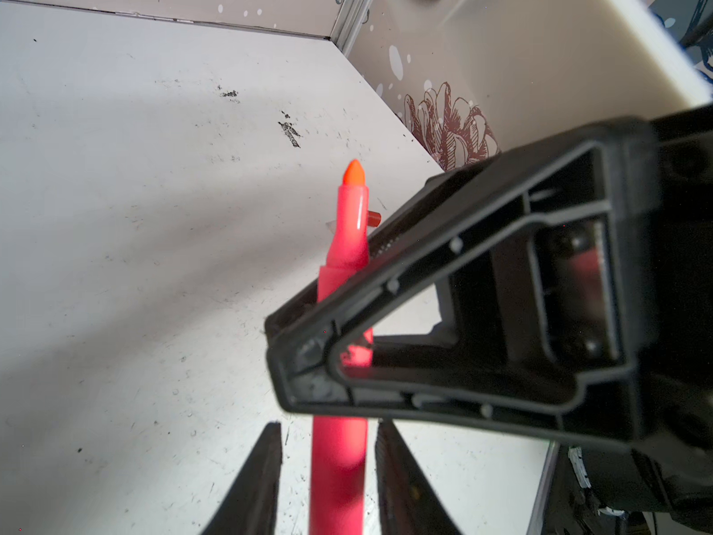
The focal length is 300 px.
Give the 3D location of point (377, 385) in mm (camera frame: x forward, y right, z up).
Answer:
(68, 4, -24)

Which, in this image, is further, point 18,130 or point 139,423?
point 18,130

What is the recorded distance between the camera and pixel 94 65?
0.969 feet

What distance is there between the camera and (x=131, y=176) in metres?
0.259

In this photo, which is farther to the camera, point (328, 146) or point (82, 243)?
point (328, 146)

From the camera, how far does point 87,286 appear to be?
203mm

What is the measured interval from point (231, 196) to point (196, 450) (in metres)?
0.218

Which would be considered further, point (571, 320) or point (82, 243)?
point (82, 243)

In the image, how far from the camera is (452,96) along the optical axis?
0.598 meters

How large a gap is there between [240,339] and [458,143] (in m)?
0.564

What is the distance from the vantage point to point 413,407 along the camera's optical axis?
71mm

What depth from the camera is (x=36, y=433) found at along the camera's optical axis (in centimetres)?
15.8

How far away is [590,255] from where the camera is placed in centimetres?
6.6

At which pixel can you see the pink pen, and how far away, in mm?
[344,250], 84 mm

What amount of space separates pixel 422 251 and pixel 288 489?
0.220 metres

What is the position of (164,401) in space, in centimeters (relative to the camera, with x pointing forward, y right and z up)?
(19.7, -13.2, -8.6)

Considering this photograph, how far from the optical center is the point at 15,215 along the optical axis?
19.9 cm

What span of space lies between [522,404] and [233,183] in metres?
0.321
